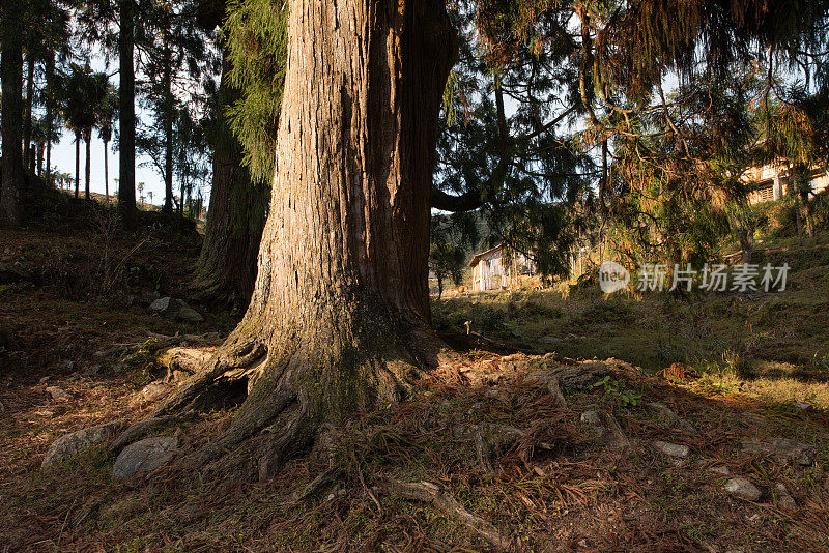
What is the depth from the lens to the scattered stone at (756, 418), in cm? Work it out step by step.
Edge pixels: (742, 415), (767, 422)
Actual span parallel to the image plane ≈ 13.3 cm
Apparent span = √((767 − 742)² + (422 − 415)²) = 26 px
Focal length ≈ 430 px
Depth = focal length × actual span ÷ apparent span = 430 × 13.3 ÷ 26 = 220.0 cm
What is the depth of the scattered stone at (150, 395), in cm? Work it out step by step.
Edge pixels: (130, 406), (169, 384)
Actual span parallel to the image plane ≈ 33.7 cm
Apparent span = √((169 − 130)² + (406 − 384)²) = 45 px
Depth = focal length × actual span ÷ apparent span = 430 × 33.7 ÷ 45 = 322.0 cm
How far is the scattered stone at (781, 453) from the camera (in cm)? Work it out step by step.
Edge pixels: (741, 441), (813, 455)
Actual span parallel to the image plane ≈ 32.2 cm
Apparent span = √((813 − 741)² + (455 − 441)²) = 73 px
Depth = focal length × actual span ÷ apparent span = 430 × 32.2 ÷ 73 = 189.7 cm
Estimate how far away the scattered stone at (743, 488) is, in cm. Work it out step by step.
Edge pixels: (728, 480), (758, 499)
Actual span parallel to the image plane ≈ 14.1 cm
Apparent span = √((758 − 728)² + (499 − 480)²) = 36 px
Depth = focal length × actual span ÷ apparent span = 430 × 14.1 ÷ 36 = 168.4 cm
